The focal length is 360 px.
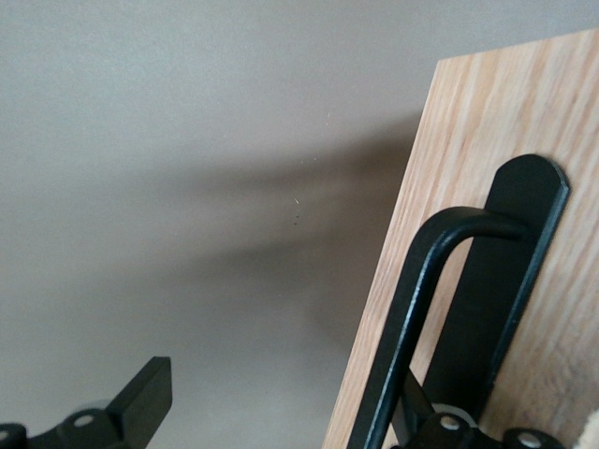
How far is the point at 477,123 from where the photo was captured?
15.8 centimetres

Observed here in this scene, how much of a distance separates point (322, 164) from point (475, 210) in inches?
9.59

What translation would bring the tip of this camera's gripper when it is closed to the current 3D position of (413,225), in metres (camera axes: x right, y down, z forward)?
(0.071, -0.054, 0.028)

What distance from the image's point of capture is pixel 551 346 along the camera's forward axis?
11.4 centimetres

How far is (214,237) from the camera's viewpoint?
35.6cm

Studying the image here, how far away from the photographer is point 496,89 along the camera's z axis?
0.151 metres

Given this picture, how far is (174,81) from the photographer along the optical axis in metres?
0.306

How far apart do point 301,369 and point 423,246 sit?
0.354m

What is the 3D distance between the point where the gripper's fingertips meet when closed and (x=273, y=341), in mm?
257

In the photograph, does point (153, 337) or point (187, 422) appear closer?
point (153, 337)

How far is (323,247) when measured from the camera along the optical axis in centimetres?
38.6

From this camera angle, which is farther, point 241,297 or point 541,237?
point 241,297

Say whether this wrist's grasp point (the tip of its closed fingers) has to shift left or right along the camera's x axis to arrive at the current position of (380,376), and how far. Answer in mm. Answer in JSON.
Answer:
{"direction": "right", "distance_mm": 39}

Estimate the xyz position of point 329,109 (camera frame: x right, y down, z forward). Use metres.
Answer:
(0.026, -0.113, 0.342)

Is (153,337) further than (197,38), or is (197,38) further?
(153,337)

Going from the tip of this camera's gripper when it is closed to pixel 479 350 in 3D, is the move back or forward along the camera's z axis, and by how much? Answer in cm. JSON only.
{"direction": "back", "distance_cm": 3.0}

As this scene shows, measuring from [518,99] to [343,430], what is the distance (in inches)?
7.97

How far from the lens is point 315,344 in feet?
1.389

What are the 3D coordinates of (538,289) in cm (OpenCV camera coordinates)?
(7.9, 2.0, 12.0)

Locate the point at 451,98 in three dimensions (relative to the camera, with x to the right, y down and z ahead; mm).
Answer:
(73, -64, 178)

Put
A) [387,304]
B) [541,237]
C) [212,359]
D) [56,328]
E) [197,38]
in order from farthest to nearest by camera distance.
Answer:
[212,359] → [56,328] → [197,38] → [387,304] → [541,237]

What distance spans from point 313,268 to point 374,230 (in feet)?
0.257

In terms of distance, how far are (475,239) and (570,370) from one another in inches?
2.09

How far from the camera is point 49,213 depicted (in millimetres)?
317

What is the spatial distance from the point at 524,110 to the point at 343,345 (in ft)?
1.150

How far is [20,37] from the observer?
275 millimetres

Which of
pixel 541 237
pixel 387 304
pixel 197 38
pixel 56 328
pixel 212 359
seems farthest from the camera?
pixel 212 359
